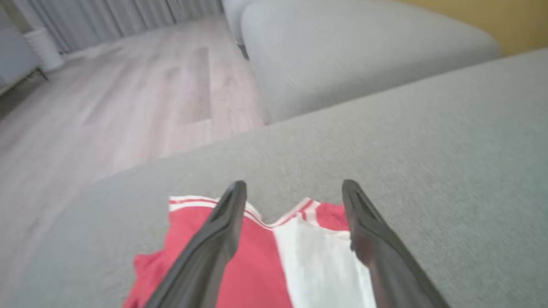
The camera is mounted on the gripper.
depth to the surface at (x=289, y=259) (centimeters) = 15.7
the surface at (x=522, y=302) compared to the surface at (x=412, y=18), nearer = surface at (x=522, y=302)
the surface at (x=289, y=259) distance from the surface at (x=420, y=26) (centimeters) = 70.1
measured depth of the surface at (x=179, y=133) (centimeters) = 112.4
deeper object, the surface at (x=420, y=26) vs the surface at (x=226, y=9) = surface at (x=226, y=9)
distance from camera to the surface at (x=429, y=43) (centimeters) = 54.3
